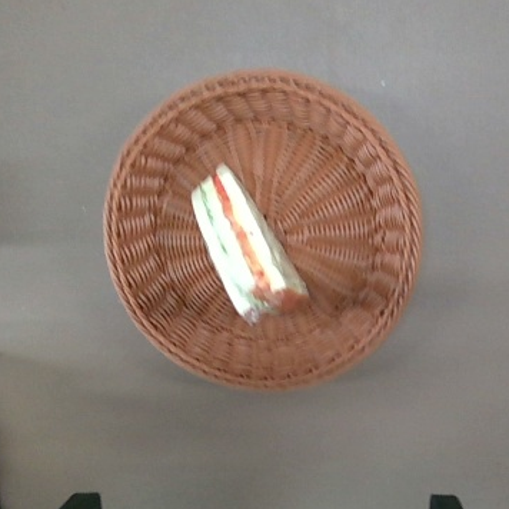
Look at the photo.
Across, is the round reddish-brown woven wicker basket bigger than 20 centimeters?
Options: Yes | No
Yes

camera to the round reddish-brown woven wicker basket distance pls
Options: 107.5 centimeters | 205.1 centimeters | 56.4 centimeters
56.4 centimeters

